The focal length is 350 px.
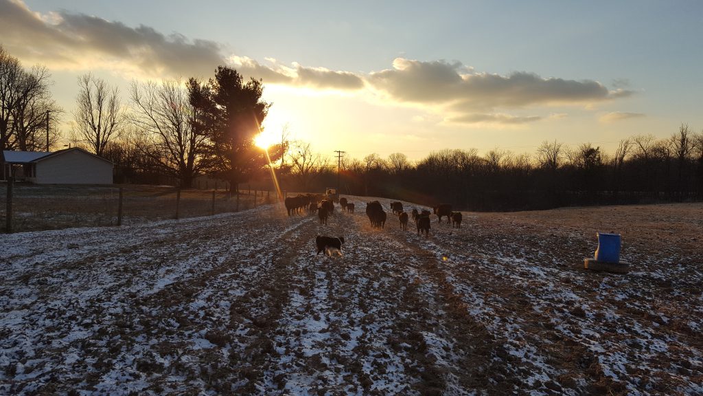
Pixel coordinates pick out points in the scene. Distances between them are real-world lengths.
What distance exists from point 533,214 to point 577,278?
3018 cm

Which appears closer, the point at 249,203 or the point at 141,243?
the point at 141,243

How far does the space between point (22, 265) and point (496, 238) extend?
16755mm

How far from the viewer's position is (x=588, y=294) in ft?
26.3

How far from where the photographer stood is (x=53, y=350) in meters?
4.68

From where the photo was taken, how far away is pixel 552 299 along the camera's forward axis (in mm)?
7602

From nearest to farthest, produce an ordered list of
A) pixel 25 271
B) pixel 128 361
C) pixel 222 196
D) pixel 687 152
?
pixel 128 361, pixel 25 271, pixel 222 196, pixel 687 152

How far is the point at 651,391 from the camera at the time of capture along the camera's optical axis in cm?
427

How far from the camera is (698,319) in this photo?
673cm

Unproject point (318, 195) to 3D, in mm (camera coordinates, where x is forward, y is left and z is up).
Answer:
(45000, 4181, 308)

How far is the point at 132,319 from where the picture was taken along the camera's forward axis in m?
5.77

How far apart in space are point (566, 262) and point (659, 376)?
7.56 meters

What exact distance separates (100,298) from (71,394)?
3.31 metres

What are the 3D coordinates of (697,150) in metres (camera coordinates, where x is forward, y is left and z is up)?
(70.94, -69.86, 9.50)

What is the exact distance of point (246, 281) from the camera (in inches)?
320

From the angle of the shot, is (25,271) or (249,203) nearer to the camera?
(25,271)

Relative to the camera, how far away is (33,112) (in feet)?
182

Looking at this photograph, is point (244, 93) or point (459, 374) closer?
point (459, 374)

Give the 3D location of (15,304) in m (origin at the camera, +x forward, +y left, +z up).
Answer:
(6.18, 5.91, -1.88)

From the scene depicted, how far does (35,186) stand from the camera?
135 feet

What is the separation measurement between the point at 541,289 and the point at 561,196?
250ft

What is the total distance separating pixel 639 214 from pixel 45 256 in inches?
1666

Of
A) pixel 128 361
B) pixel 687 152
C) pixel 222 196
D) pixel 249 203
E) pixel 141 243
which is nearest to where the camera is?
pixel 128 361
